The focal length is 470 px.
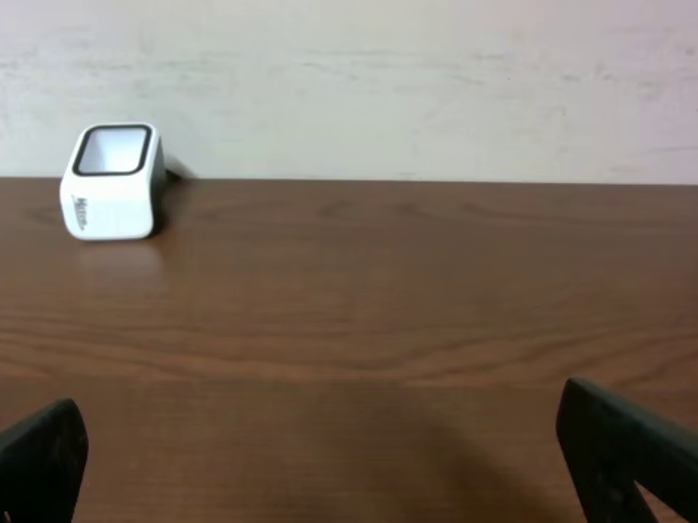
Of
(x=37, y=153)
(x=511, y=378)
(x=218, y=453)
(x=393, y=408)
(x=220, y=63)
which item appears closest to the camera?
(x=218, y=453)

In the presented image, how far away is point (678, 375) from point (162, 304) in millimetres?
386

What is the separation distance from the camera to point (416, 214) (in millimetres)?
534

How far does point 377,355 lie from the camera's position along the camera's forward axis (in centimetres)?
34.4

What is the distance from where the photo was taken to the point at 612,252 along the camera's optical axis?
485 millimetres

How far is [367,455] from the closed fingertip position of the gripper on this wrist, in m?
0.197

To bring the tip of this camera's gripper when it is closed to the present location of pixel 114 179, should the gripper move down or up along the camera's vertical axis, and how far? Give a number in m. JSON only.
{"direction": "up", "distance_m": 0.113}

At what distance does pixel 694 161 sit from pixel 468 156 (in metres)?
0.276

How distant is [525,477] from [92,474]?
24.1cm

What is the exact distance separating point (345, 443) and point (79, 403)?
173mm

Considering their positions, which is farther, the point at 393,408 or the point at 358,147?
the point at 358,147

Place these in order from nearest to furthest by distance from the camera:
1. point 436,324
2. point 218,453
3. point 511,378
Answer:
point 218,453
point 511,378
point 436,324

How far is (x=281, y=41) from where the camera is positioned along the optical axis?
513 millimetres

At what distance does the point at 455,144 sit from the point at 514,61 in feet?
0.352

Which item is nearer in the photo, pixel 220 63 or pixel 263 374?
pixel 263 374

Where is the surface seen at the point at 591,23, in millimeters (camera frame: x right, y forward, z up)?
(256, 519, 252)

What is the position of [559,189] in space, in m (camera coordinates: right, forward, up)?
(0.259, 0.607, 0.089)

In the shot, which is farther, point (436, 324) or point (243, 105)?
point (243, 105)

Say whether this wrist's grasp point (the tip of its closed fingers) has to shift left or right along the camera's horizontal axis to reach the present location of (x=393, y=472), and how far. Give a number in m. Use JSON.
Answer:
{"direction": "right", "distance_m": 0.033}

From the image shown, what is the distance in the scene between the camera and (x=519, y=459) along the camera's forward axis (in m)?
0.279

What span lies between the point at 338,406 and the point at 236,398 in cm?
6.6

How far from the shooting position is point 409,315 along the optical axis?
1.258ft

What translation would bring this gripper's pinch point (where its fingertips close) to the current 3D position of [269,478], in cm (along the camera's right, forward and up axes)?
(-3.6, 16.3, -8.6)

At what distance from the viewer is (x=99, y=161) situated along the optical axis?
1.506ft

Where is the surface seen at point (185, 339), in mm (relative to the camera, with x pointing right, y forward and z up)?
(-123, 346, -59)

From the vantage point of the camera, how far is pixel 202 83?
53.2 cm

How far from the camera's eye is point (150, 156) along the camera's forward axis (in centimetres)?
45.9
